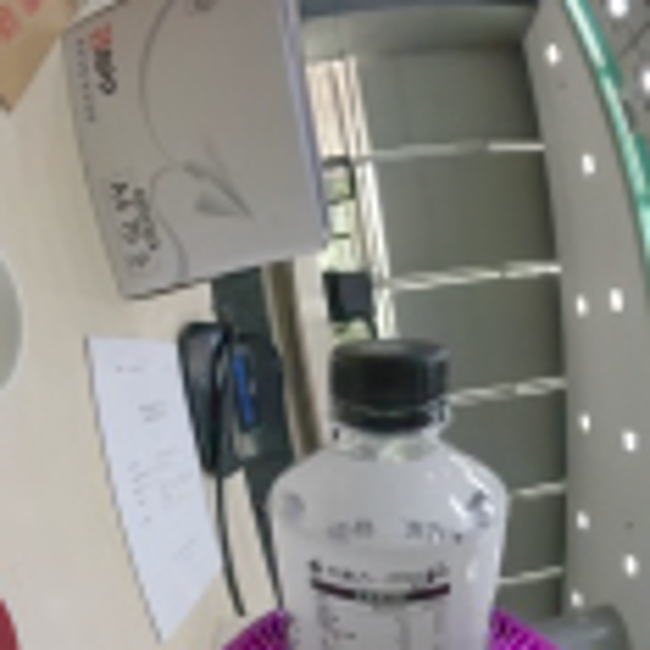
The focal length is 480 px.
I'd like the distance from the camera to the spot at [486, 75]. (in m)
Answer:
The spot at [486, 75] sits about 4.71 meters away.
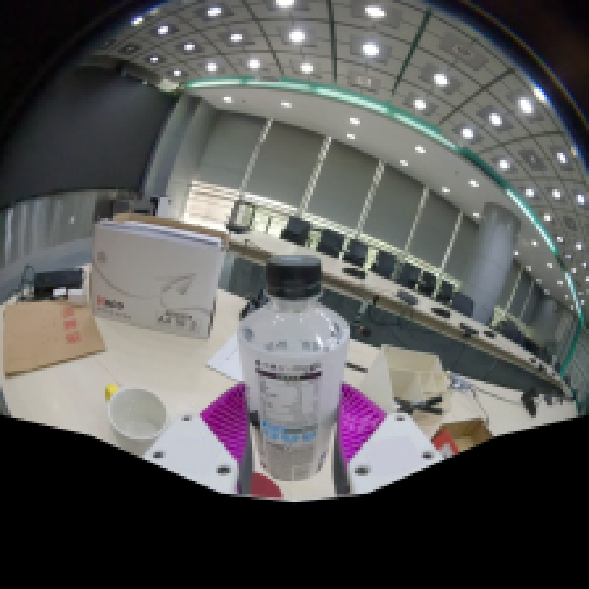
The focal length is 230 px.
I'd like the distance from the camera to the white cup at [138, 414]. (in m)
Answer:
The white cup at [138, 414] sits about 0.22 meters away.
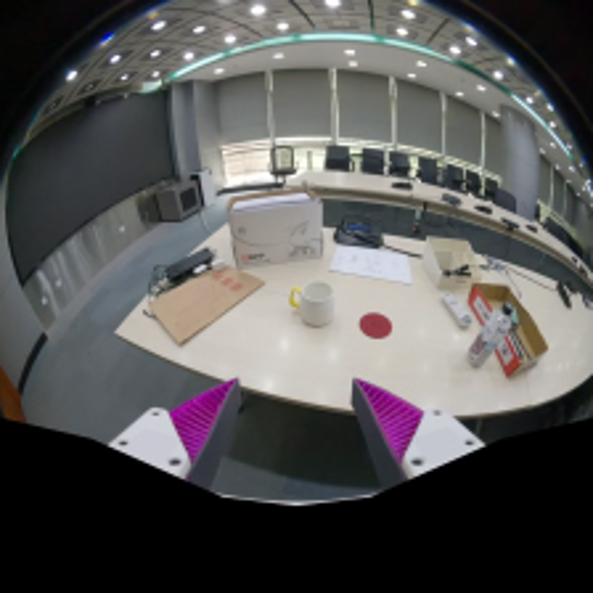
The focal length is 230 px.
I'd like the distance from the camera to the pale table at [266, 358]. (in m)
Answer:
The pale table at [266, 358] sits about 0.53 meters away.
